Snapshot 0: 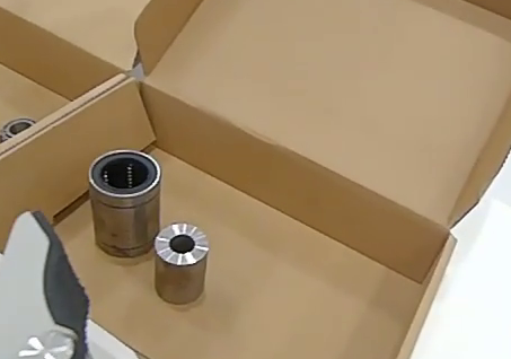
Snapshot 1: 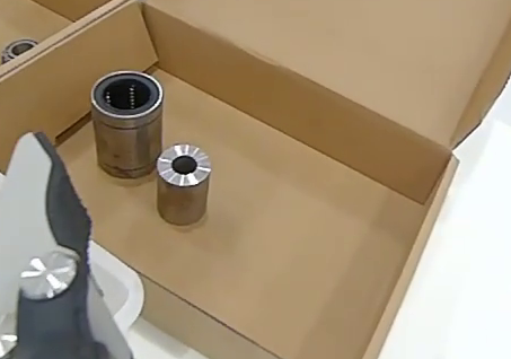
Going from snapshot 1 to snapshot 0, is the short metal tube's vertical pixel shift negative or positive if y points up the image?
negative
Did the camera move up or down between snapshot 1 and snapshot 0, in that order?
up
